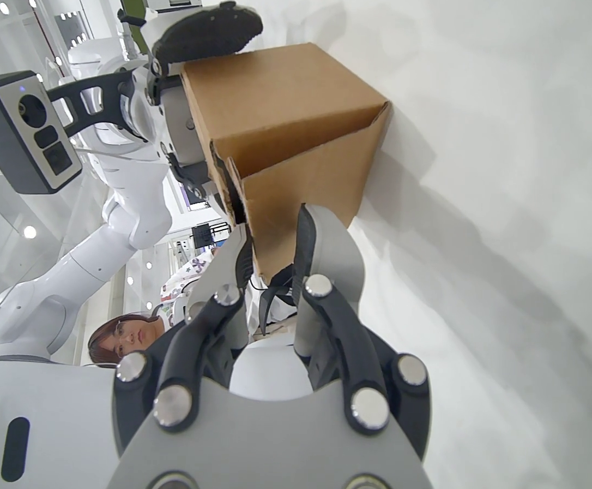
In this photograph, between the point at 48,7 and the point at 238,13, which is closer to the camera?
the point at 238,13

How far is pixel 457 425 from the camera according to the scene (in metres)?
0.140

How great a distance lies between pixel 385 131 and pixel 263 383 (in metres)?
0.439

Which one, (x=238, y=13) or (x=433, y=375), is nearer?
(x=238, y=13)

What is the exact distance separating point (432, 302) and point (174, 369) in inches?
4.55

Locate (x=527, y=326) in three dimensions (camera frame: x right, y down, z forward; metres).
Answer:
(0.075, 0.027, 0.084)

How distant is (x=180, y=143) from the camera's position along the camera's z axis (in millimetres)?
185

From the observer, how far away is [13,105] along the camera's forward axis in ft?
0.385

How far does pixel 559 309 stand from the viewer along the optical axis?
0.238ft

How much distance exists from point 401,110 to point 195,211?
582.0 centimetres

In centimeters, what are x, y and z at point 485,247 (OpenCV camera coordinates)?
(6.6, 0.1, 9.0)

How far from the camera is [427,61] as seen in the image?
8.4 centimetres

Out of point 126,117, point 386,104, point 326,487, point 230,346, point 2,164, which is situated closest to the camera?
point 326,487

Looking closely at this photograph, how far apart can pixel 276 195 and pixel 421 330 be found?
0.109 m

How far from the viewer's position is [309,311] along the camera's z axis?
85mm

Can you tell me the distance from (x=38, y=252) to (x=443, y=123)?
236.44 inches

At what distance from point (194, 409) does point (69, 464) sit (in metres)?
0.412

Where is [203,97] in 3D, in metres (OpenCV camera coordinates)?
(-0.043, -0.067, 0.112)

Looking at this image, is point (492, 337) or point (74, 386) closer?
point (492, 337)

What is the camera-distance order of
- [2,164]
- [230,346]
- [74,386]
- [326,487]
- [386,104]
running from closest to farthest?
1. [326,487]
2. [230,346]
3. [386,104]
4. [2,164]
5. [74,386]

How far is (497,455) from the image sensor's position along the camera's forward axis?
116 mm

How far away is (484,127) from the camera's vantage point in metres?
0.075

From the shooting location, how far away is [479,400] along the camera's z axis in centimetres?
11.7
